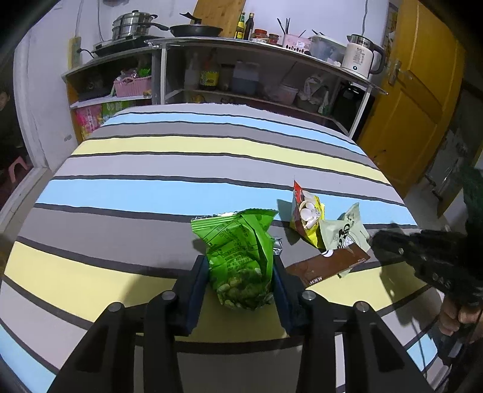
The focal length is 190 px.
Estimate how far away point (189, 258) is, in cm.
13.3
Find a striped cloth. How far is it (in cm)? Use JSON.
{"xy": [180, 169], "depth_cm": 20.0}
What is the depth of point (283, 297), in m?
0.079
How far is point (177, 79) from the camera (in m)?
0.845
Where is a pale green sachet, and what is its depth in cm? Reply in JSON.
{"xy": [347, 231], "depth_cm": 16.7}
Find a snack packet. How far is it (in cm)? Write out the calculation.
Location: (239, 259)
Endpoints: (227, 306), (234, 212)
Size in pixels = sqrt((234 - 227)^2 + (306 - 212)^2) = 94 px
True size ≈ 6.0 cm
Depth = focal length * true size / size in pixels = 190 * 6.0 / 94 = 12.1 cm
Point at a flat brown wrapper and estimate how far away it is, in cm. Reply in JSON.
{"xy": [328, 267], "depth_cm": 13.8}
